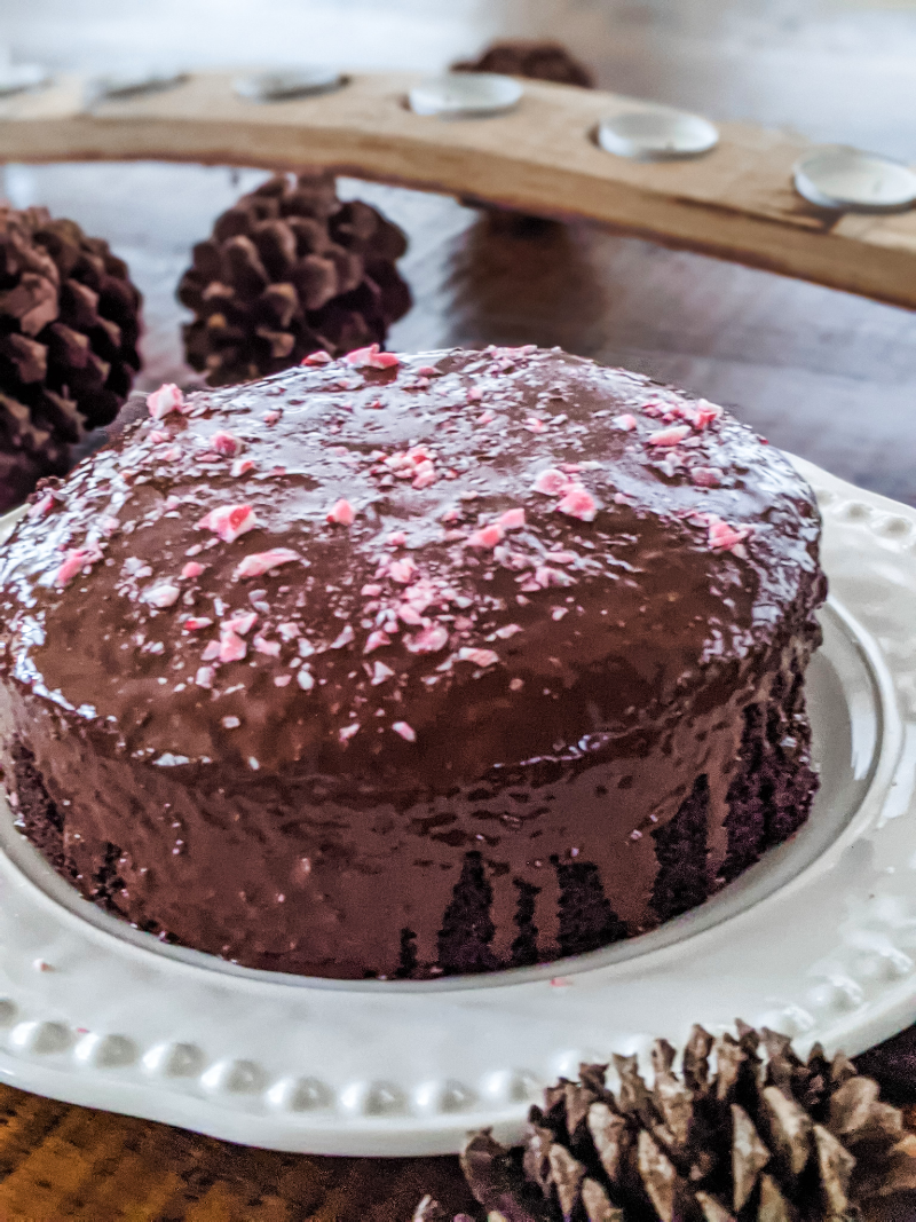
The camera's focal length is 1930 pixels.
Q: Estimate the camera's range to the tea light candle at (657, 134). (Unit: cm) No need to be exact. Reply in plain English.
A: Around 60 centimeters.
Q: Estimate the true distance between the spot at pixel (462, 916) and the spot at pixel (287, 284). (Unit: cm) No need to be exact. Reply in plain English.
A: I get 23 centimeters.
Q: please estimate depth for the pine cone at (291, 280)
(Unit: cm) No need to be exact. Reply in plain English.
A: Looks like 56 centimeters.
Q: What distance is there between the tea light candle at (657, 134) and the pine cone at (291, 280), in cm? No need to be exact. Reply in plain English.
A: 13 centimeters or so.
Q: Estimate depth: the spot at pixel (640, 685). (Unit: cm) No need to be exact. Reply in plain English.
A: Looks like 39 centimeters.
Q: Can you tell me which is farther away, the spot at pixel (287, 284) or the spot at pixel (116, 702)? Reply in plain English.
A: Probably the spot at pixel (287, 284).
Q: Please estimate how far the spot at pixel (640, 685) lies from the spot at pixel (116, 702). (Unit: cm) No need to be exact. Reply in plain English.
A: Close to 11 centimeters.
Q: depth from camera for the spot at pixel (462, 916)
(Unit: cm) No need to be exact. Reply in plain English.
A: Its depth is about 39 centimeters.
